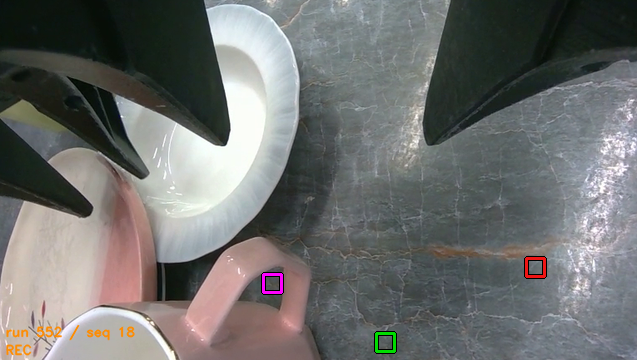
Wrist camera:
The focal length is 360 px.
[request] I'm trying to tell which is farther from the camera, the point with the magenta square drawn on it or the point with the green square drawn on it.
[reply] point with the magenta square drawn on it
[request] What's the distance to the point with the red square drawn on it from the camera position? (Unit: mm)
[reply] 164
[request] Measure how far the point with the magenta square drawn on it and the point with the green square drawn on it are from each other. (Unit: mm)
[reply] 77
